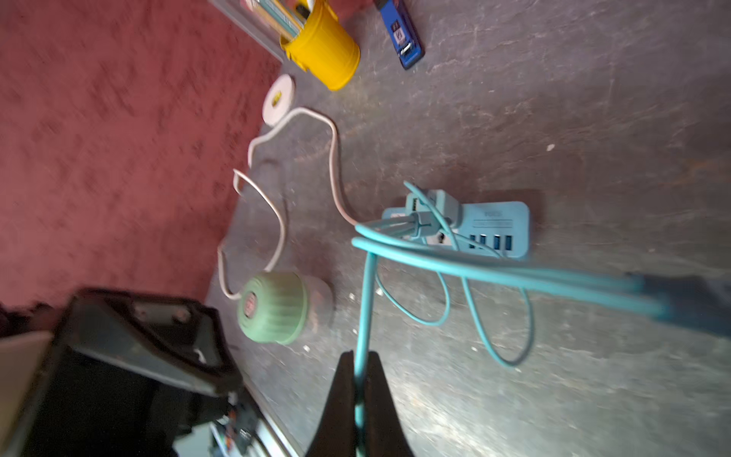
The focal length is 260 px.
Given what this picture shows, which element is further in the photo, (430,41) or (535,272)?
(430,41)

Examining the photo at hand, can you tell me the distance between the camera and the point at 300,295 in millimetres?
334

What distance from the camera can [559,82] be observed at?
0.858ft

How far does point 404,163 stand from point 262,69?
1.999ft

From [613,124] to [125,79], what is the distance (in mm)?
811

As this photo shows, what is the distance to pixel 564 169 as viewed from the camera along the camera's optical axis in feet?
0.794

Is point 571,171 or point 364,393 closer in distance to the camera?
point 364,393

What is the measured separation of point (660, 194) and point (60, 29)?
0.886 m

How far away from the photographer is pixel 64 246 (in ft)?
1.682

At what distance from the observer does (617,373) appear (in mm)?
192

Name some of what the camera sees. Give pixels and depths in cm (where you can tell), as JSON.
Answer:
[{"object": "power strip", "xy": [498, 224], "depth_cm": 23.9}, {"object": "meat grinder", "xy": [272, 307], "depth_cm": 30.9}, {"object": "teal cable", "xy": [366, 299]}]

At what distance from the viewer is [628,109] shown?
223 millimetres

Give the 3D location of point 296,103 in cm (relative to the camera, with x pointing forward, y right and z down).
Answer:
(60.4, -15.2, -26.6)

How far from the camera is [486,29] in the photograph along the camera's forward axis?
1.077ft

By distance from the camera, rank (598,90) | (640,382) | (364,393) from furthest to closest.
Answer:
1. (598,90)
2. (640,382)
3. (364,393)

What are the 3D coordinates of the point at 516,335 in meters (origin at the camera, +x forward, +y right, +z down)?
(0.237, 0.144, 0.097)

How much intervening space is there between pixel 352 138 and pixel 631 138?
34.5 centimetres

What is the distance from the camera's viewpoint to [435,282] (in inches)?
11.67
